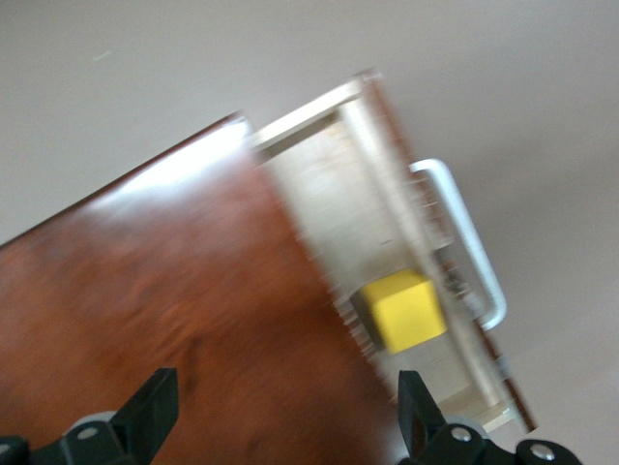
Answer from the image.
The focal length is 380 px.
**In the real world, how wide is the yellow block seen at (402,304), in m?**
roughly 0.054m

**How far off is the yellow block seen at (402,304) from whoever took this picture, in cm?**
roughly 30.2cm

